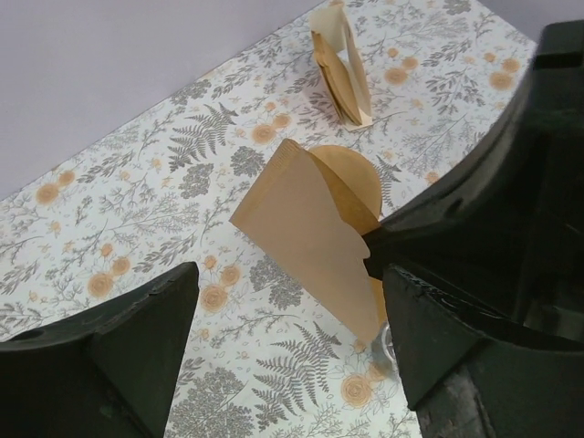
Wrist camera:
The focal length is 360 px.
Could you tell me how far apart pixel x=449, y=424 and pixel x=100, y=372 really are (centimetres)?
Roughly 8.1 cm in a straight line.
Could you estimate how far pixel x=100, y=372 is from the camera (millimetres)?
It's 73 mm away.
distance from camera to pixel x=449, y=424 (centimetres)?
I'd estimate 8.5 cm.
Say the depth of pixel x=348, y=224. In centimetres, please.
Looks like 15.5 cm.
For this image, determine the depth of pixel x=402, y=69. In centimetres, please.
64.4 cm, roughly.
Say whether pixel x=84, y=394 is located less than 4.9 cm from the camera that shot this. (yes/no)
No.
